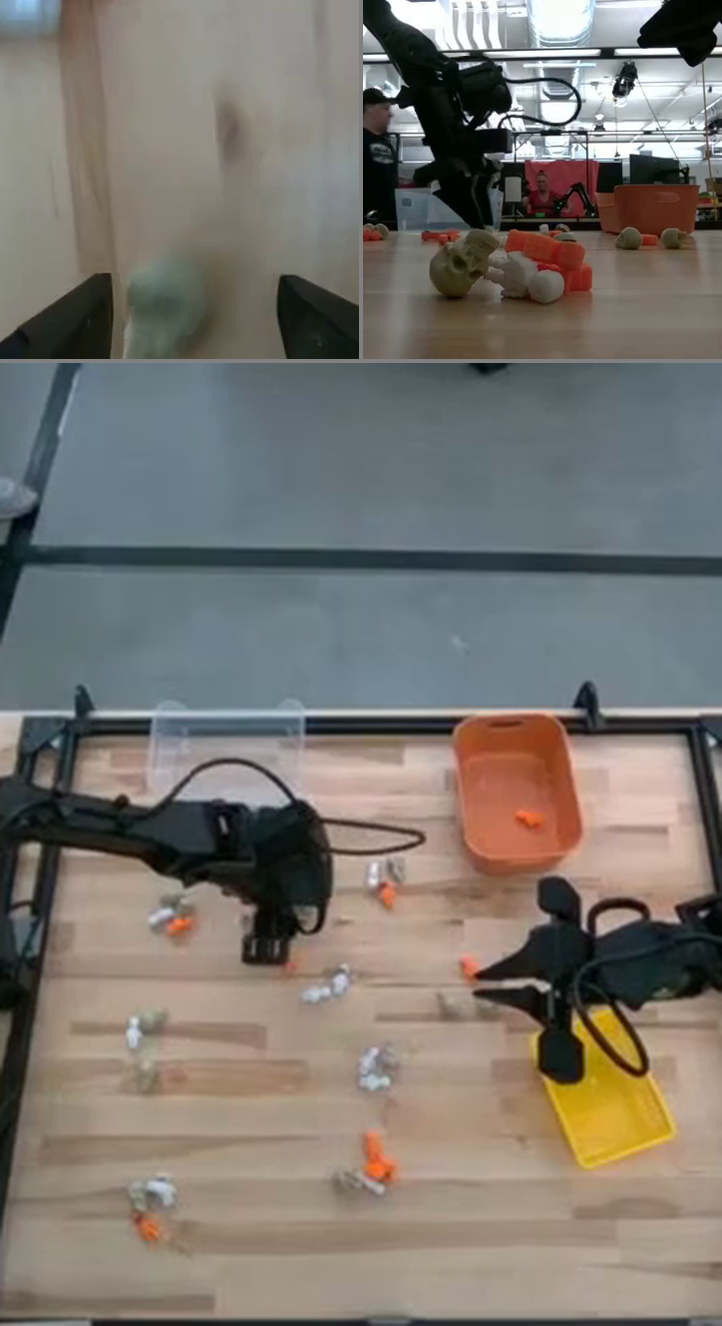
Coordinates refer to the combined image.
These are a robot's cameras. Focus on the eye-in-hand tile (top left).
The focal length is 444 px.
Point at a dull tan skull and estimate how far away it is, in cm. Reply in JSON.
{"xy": [156, 318], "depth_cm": 12.5}
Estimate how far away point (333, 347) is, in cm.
7.9
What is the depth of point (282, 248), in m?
0.121
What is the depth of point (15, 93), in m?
0.133
